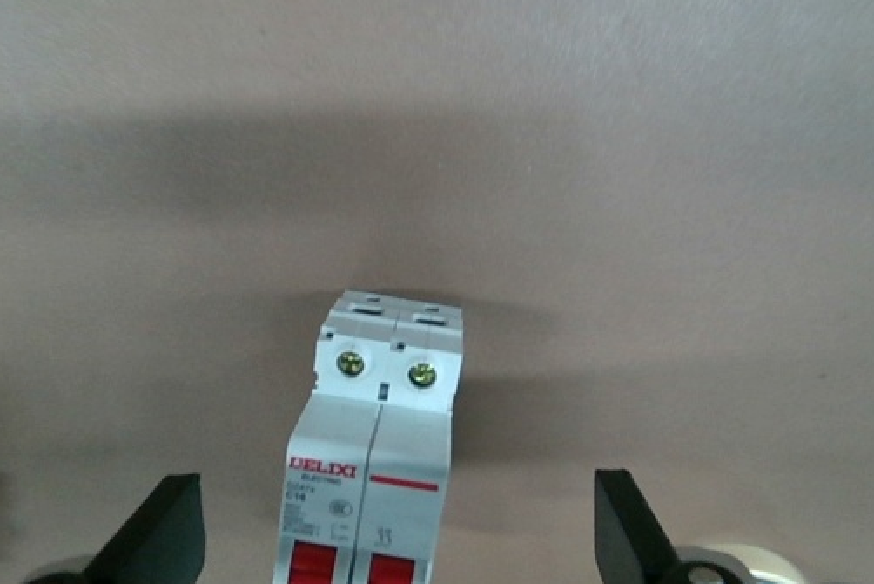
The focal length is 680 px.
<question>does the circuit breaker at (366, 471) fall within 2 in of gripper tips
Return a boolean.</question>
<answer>true</answer>
